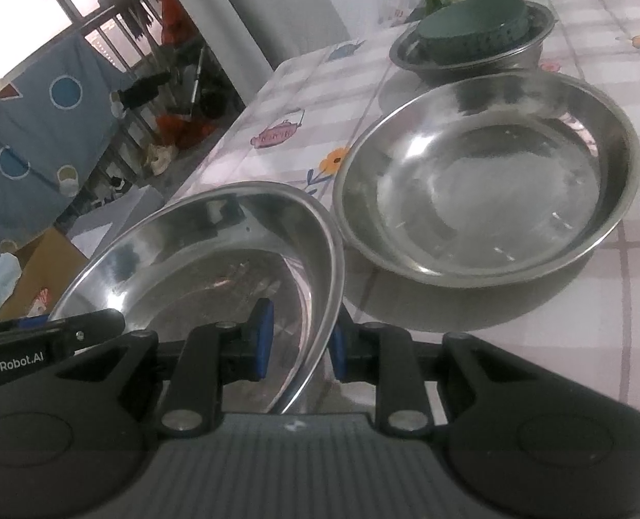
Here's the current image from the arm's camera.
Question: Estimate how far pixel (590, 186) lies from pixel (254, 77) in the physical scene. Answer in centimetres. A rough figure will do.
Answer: approx 169 cm

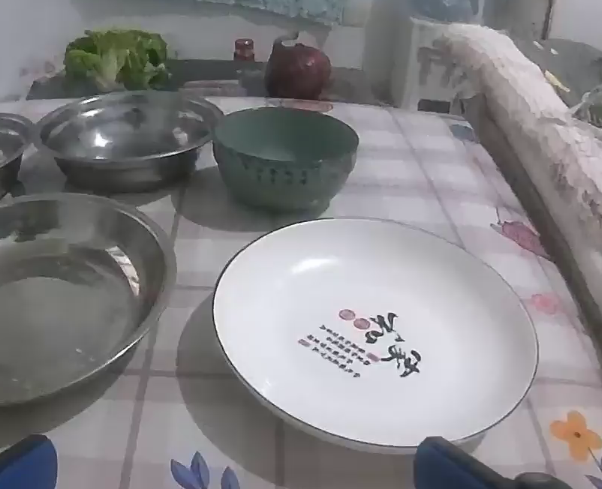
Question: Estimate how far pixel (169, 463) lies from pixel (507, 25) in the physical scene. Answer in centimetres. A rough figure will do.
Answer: approx 213 cm

